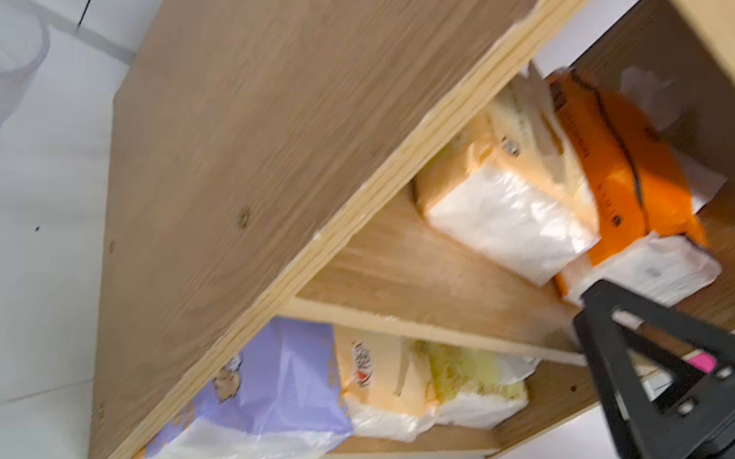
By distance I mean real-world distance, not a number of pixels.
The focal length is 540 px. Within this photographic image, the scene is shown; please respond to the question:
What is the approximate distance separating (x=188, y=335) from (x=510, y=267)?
17.5cm

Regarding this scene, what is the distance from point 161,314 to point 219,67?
0.112 meters

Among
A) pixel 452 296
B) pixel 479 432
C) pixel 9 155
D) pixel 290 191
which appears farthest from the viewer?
pixel 479 432

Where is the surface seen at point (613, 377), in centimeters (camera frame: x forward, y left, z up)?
(23.3, -11.0, -6.2)

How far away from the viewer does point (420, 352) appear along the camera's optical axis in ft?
1.268

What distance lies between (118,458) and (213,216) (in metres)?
0.121

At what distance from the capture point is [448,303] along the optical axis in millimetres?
253

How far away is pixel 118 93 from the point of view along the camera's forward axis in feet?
1.401

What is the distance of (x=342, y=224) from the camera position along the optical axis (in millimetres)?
163

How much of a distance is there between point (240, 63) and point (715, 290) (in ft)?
1.070

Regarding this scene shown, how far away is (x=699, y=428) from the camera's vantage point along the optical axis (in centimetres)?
20.3

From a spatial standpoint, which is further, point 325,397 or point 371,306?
point 325,397

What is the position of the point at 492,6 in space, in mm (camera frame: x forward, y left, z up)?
(128, -30, 49)

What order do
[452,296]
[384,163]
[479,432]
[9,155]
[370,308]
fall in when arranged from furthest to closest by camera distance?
[479,432] > [9,155] > [452,296] > [370,308] > [384,163]

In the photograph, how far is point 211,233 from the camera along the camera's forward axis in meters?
0.227

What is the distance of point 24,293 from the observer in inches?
12.14

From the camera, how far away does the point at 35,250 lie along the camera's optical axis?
1.066 ft

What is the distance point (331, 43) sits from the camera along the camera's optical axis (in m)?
0.189

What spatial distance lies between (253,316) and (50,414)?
16.3 centimetres

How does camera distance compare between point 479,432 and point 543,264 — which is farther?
point 479,432

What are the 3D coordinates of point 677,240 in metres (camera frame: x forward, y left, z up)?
(0.310, -0.185, -0.006)

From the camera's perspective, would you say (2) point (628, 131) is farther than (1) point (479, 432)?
No

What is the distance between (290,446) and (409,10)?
0.209 meters
